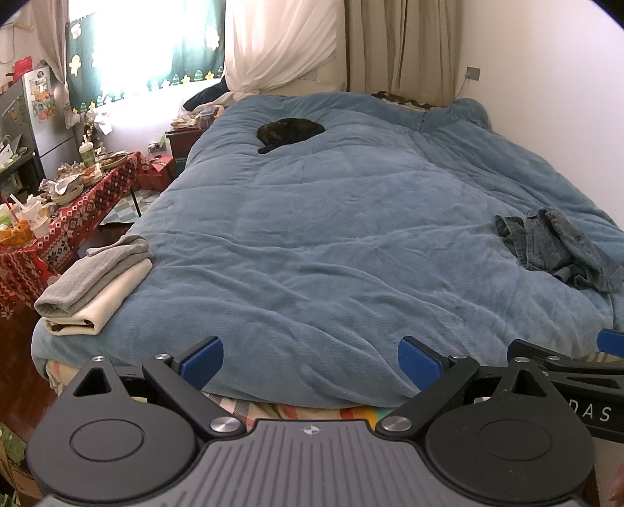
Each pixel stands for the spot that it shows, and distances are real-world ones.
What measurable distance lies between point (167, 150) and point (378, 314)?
94.45 inches

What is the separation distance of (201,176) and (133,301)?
0.616 metres

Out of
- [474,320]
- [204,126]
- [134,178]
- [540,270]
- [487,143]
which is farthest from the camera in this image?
[204,126]

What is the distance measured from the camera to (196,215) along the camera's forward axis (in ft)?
2.210

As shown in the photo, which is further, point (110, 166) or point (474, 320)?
point (110, 166)

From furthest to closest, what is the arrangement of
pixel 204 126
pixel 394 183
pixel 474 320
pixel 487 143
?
pixel 204 126
pixel 487 143
pixel 394 183
pixel 474 320

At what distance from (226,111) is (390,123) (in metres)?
0.989

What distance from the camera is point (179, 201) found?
73.8 centimetres

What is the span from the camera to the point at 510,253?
50.6cm

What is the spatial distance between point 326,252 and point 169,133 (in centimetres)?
189.0

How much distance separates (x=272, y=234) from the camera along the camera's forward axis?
2.034ft

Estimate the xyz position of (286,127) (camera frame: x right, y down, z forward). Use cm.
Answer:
(-13.6, -68.5, 124.0)

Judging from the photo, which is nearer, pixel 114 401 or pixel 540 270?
pixel 114 401

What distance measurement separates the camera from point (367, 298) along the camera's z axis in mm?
445

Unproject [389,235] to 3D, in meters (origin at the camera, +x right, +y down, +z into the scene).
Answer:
(0.149, -0.076, 0.570)

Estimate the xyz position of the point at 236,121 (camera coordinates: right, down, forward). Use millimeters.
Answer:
(-431, -833, 1396)

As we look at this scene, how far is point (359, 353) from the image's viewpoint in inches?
14.44

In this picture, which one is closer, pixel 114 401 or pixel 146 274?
pixel 114 401

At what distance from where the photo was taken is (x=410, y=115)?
153.0 centimetres

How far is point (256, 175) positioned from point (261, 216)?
289 millimetres

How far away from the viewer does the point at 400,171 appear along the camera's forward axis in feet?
2.608

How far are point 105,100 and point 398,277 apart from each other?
105.75 inches

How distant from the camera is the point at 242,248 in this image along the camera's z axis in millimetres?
574
